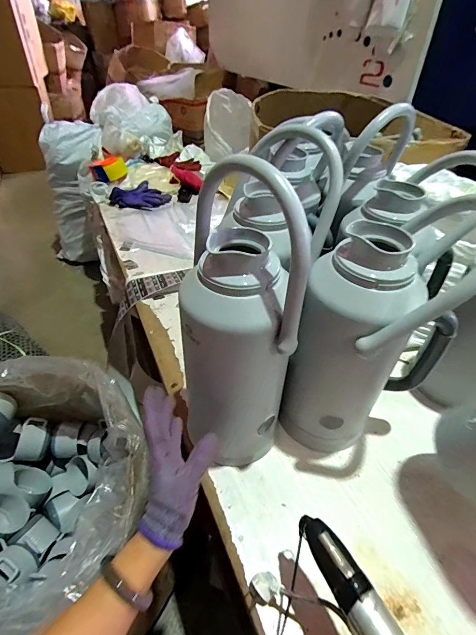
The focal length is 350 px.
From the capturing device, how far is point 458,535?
1.692 feet

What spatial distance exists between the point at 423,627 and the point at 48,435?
0.977 meters

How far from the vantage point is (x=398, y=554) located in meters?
0.510

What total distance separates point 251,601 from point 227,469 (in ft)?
0.589

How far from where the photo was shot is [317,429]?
1.989ft

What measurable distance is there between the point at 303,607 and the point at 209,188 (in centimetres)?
55.0

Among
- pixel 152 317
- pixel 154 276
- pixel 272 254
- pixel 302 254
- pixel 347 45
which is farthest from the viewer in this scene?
pixel 347 45

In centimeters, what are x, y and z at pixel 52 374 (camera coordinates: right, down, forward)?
(-46.7, 14.4, 87.9)

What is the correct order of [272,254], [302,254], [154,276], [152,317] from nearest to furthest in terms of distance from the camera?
[302,254] < [272,254] < [152,317] < [154,276]

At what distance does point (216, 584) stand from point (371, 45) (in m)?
2.386

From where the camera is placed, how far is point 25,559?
30.82 inches

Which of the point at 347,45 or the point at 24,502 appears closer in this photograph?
the point at 24,502

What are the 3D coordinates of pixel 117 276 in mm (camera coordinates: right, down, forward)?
(-467, -160, 1352)

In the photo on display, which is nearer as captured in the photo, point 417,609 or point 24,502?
point 417,609

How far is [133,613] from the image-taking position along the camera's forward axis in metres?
0.373

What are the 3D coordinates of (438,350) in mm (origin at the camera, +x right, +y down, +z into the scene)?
(304, 50, 528)

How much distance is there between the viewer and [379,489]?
1.906ft

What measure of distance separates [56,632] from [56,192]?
76.86 inches

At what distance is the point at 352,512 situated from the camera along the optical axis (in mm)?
553

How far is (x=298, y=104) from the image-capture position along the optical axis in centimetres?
116.6

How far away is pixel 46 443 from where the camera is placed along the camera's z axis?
1.000 meters

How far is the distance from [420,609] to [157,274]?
888mm
